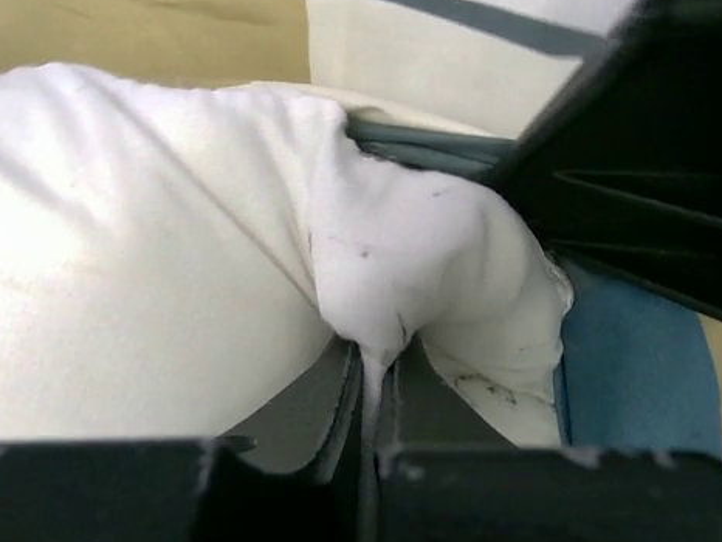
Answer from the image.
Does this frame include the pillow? Yes
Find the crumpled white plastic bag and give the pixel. No crumpled white plastic bag in view, so I can't say.
